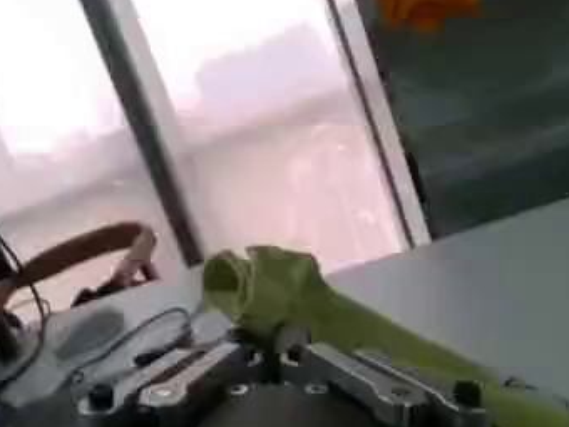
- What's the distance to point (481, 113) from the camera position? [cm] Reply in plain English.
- Looks like 149 cm.
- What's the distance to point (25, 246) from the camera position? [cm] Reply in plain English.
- Looks like 195 cm.
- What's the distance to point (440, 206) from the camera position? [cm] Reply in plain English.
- Looks like 154 cm.
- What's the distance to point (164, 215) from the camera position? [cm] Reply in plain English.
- Looks like 187 cm.
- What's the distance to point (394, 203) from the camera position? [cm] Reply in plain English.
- Looks like 178 cm.
